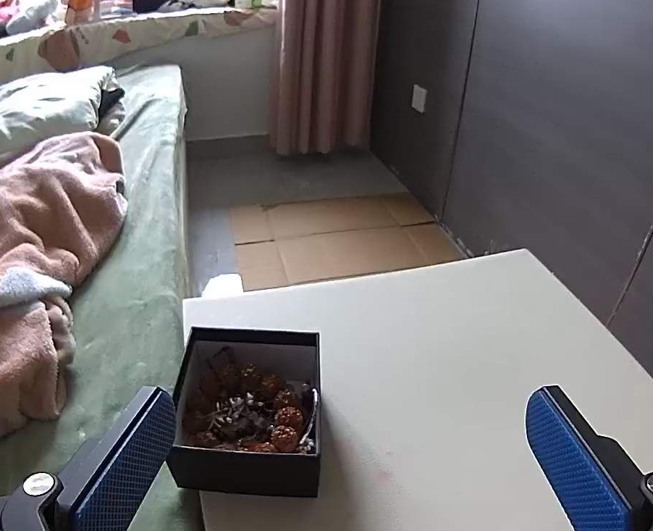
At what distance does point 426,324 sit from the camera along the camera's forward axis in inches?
17.49

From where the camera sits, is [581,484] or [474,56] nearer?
[581,484]

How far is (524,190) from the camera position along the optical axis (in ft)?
3.38

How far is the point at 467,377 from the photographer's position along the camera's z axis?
387 millimetres

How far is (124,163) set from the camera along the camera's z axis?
75.4 cm

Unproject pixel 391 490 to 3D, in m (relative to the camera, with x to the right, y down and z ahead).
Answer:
(0.046, 0.165, 0.295)

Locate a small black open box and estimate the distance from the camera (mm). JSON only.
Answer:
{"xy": [248, 412], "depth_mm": 326}

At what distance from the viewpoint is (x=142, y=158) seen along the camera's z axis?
762 mm

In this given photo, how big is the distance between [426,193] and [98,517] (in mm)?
1572

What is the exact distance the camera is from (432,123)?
1435 millimetres

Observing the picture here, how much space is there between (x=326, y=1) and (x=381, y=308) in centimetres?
143.6

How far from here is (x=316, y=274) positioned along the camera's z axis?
1.25 meters

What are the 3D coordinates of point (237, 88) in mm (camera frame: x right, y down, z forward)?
(-374, -731, 1728)

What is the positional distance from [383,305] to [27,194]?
465 millimetres

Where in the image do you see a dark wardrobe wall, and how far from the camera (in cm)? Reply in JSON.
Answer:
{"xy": [635, 83], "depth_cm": 63.8}

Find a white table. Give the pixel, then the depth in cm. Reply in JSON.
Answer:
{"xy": [452, 373], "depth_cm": 39.2}

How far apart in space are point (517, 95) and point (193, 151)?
1.34 meters

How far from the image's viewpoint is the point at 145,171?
71.6cm

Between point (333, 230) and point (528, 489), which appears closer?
point (528, 489)

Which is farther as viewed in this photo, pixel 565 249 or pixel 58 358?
pixel 565 249

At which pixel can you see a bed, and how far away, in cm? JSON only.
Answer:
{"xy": [112, 282], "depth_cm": 47.2}
